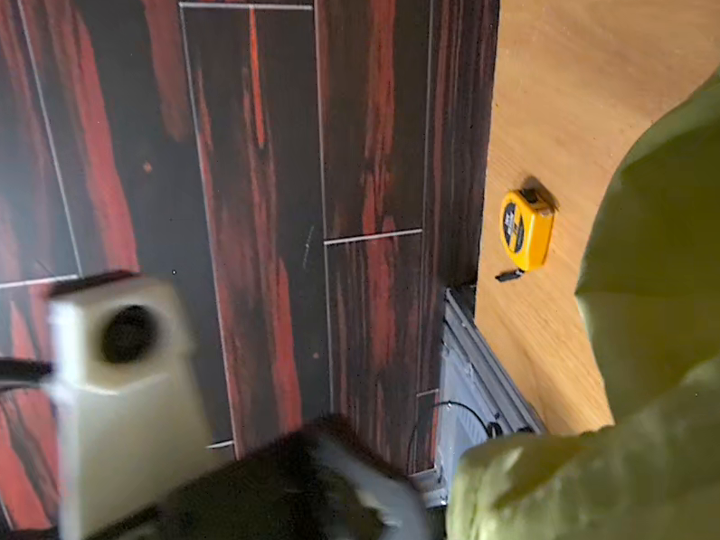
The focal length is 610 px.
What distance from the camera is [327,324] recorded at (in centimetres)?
72.8

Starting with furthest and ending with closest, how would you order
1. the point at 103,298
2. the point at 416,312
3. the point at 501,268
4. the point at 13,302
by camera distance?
the point at 416,312, the point at 13,302, the point at 501,268, the point at 103,298

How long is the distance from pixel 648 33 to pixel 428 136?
32.7cm

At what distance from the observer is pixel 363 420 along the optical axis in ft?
2.65

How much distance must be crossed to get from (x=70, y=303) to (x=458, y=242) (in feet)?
1.82

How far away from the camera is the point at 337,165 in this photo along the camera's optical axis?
641mm

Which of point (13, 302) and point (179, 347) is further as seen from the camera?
point (13, 302)

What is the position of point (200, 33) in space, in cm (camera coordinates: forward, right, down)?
(55.6, -13.3, -19.6)

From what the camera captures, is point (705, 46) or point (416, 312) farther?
point (416, 312)

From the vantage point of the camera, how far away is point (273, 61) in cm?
57.9

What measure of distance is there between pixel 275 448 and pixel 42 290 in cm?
47.2

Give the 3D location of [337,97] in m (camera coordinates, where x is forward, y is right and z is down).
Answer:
(0.607, -0.017, -0.162)

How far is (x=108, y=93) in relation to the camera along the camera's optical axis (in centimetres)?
56.4

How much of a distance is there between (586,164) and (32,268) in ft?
1.65

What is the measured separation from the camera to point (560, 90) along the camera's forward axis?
0.44 meters

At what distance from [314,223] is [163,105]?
0.18m

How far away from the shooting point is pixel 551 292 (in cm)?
49.5

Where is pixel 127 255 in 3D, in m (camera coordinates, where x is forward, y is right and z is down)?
(0.635, -0.213, -0.016)

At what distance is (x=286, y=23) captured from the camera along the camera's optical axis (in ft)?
1.86

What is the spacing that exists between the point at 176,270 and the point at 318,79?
0.23 m

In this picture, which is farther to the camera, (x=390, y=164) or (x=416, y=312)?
(x=416, y=312)

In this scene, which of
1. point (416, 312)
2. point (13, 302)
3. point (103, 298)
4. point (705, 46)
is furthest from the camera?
point (416, 312)

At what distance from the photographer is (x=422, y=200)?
0.68 metres
